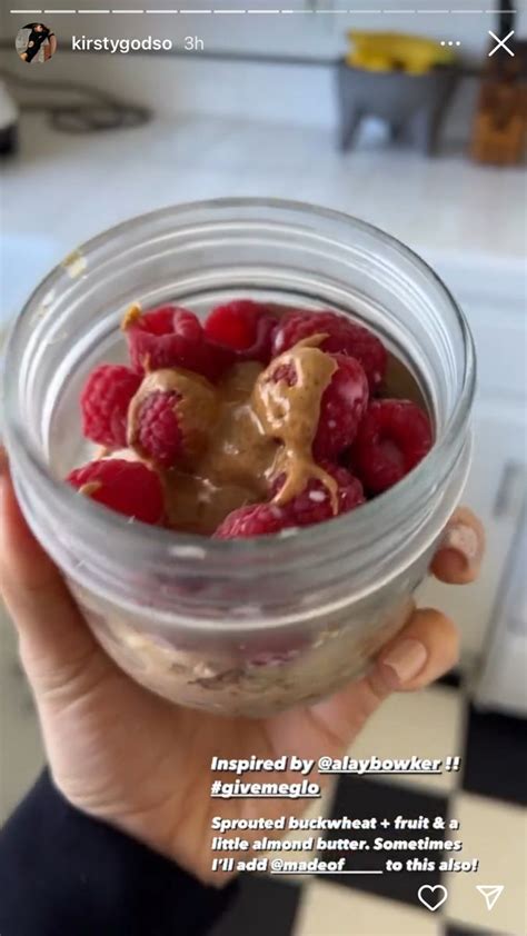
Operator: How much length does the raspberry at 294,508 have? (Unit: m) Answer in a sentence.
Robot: The length of the raspberry at 294,508 is about 0.028 metres.
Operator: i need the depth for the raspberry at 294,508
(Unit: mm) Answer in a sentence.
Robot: The depth of the raspberry at 294,508 is 260 millimetres.
